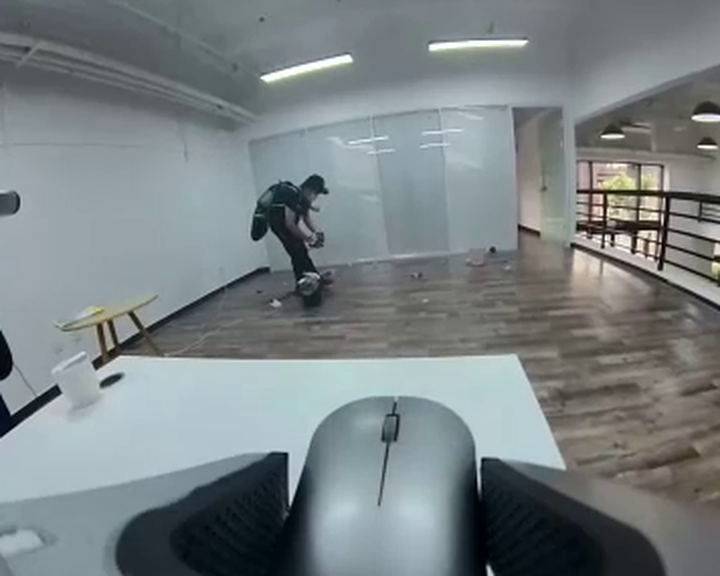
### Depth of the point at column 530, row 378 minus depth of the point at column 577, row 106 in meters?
About -2.13 m.

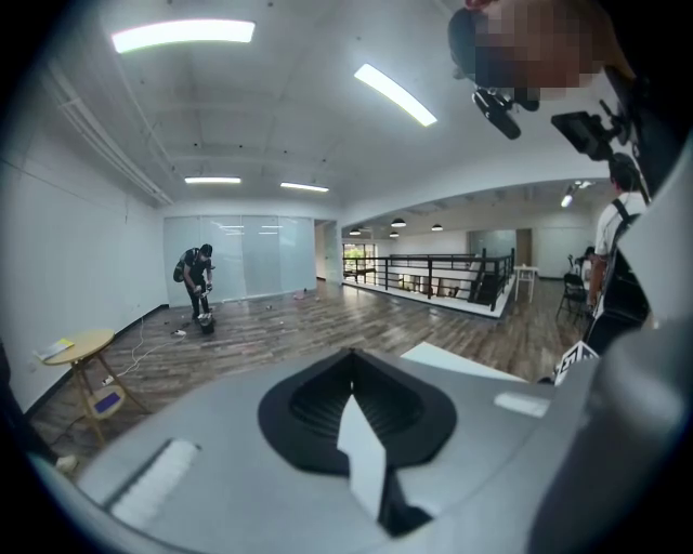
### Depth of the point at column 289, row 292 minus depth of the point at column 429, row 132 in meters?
About 2.22 m.

